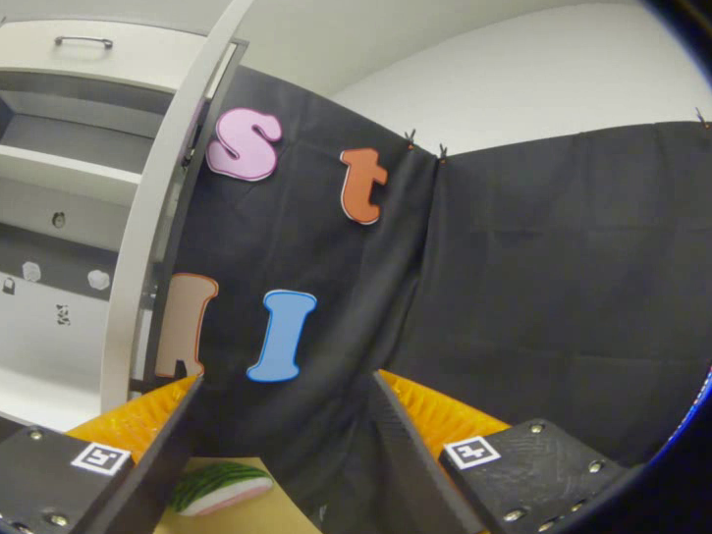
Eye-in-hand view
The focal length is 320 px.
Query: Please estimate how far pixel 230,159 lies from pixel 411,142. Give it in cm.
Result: Looks like 62.8 centimeters.
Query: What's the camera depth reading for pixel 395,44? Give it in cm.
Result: Roughly 111.8 centimeters from the viewpoint.
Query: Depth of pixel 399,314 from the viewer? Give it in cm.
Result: About 105.1 centimeters.
